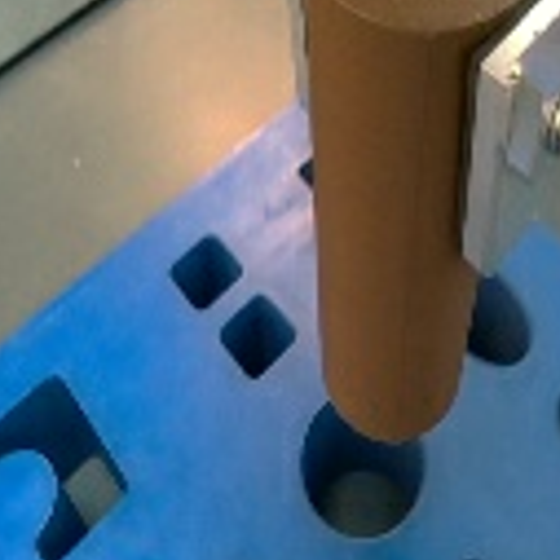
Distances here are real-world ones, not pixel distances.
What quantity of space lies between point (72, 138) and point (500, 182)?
0.331m

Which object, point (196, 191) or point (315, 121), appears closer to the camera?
point (315, 121)

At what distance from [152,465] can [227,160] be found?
111 millimetres

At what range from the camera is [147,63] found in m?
0.433

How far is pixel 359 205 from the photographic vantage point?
13.2 cm

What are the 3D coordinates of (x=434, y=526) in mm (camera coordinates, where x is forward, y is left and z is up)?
(222, -51, -61)

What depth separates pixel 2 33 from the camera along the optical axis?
0.436 m

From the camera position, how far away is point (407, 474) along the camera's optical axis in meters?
0.267

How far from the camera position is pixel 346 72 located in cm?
11.8

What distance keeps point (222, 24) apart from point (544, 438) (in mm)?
297

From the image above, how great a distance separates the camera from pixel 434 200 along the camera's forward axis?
5.02 inches

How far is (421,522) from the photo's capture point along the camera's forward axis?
0.224m

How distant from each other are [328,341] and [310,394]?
0.085 metres

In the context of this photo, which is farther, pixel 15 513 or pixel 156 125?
pixel 156 125

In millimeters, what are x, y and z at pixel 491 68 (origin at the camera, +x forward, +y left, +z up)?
(105, -33, 25)

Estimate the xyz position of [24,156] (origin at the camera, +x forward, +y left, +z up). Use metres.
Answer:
(0.402, 0.140, 0.051)

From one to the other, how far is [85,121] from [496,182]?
335mm

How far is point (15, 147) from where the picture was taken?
407mm

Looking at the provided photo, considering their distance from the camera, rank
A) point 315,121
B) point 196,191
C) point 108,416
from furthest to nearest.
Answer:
point 196,191
point 108,416
point 315,121

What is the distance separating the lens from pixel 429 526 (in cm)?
22.2

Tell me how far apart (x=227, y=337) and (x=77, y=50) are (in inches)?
9.32

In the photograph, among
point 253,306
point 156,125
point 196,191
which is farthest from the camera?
point 156,125

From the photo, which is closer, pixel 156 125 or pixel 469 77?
pixel 469 77
